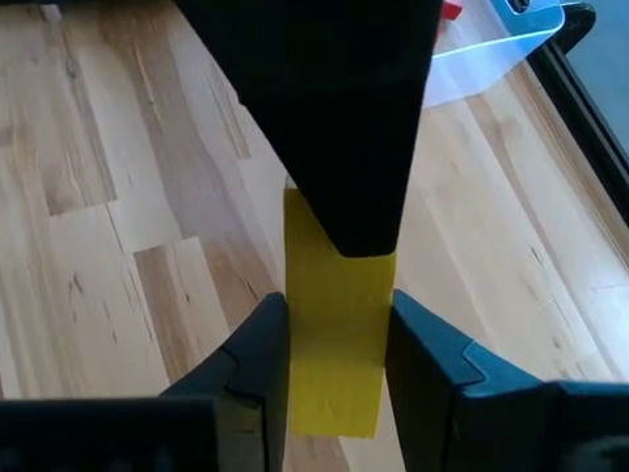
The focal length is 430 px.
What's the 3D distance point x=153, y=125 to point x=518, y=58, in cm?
30.5 cm
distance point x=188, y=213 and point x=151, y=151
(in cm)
5.6 cm
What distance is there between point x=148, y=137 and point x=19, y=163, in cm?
8.8 cm
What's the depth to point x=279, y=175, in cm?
32.5 cm
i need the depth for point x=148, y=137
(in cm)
30.9 cm
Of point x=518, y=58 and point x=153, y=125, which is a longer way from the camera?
Point x=518, y=58
